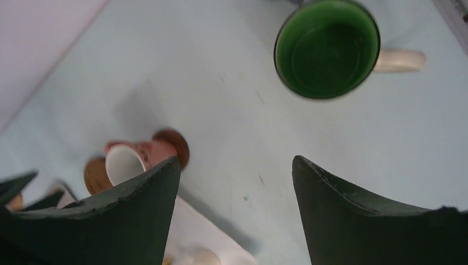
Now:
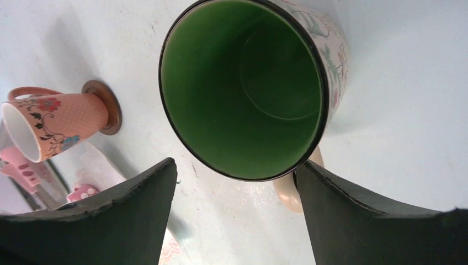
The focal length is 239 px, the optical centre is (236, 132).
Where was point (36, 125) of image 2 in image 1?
[143, 159]
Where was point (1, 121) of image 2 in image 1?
[41, 199]
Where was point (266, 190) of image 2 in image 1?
hidden
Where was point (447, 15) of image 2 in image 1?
[406, 39]
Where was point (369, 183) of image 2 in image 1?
[397, 145]
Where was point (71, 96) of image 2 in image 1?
[153, 141]
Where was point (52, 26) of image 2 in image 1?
[125, 97]
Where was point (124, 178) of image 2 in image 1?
[191, 210]
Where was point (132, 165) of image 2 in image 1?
[196, 198]
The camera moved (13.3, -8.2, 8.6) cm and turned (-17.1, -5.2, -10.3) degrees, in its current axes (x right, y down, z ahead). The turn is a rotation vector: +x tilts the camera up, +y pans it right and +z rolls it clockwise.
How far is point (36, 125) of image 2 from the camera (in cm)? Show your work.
In image 1: (143, 159)
Lens distortion: small
With the camera's turn undone = (143, 159) rotated by (17.1, 5.2, 10.3) degrees = (169, 72)
Parallax in x = 169 - 36 = 133 px
Pixels from centre = 169 - 236 = -67 px
Depth = (focal length × move right - pixels from centre × move ahead) / parallax = (239 × 13.3 - (-67) × 8.6) / 133 = (3178.7 - (-576.2)) / 133 = 3754.9 / 133 = 28.2 cm
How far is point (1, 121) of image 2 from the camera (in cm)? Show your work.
In image 1: (41, 199)
Lens distortion: small
With the camera's turn undone = (41, 199) rotated by (17.1, 5.2, 10.3) degrees = (76, 94)
Parallax in x = 76 - 1 = 75 px
Pixels from centre = 76 - 236 = -160 px
Depth = (focal length × move right - pixels from centre × move ahead) / parallax = (239 × 13.3 - (-160) × 8.6) / 75 = (3178.7 - (-1376)) / 75 = 4554.7 / 75 = 60.7 cm
